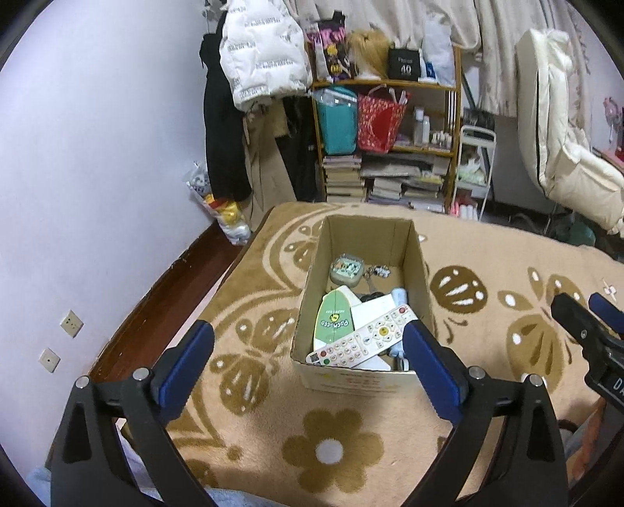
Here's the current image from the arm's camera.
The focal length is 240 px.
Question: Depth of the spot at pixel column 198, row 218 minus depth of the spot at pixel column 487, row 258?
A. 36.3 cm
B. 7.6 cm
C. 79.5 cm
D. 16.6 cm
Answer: C

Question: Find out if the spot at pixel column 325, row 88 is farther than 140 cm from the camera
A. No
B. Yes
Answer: A

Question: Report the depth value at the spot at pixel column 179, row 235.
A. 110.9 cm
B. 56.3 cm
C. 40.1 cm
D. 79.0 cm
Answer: A

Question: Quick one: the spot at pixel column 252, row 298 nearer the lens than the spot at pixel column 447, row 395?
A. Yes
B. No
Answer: B

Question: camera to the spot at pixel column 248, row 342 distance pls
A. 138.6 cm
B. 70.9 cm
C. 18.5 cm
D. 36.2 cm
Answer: D

